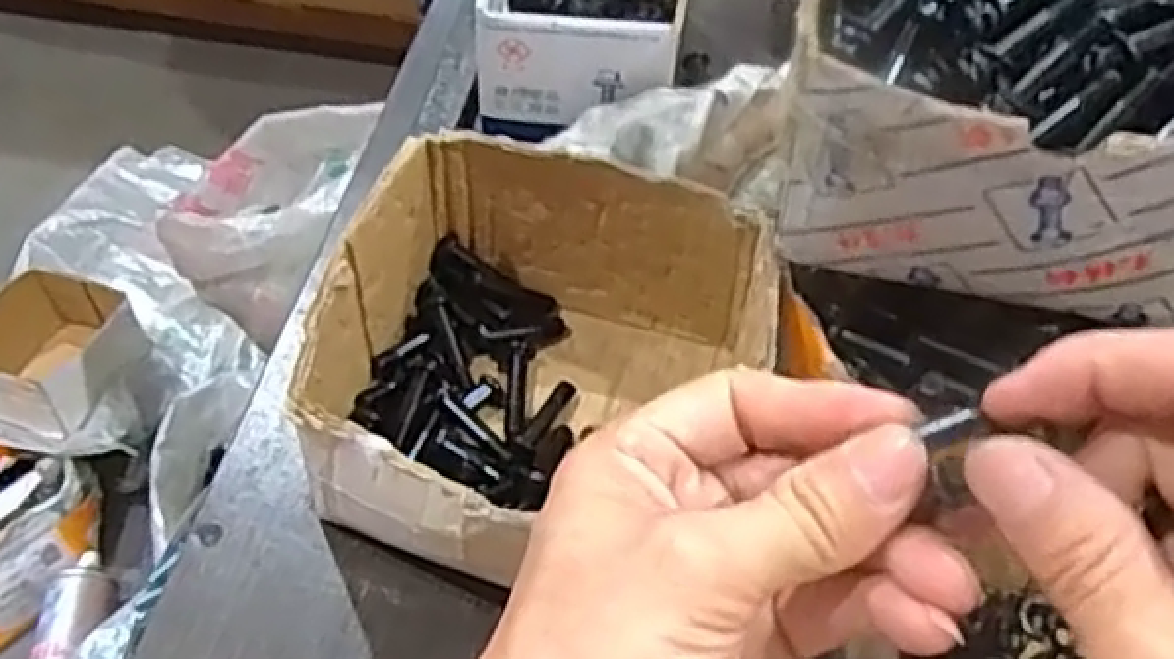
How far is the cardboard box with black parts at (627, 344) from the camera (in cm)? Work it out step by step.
Endpoints: (356, 212), (773, 363)
Real span ≈ 15.5 cm
Span in the image = √((773 − 356)² + (363 − 212)²) = 443 px
Focal length ≈ 1130 px
Distance = focal length × real span / span in the image = 1130 × 15.5 / 443 = 39.5 cm
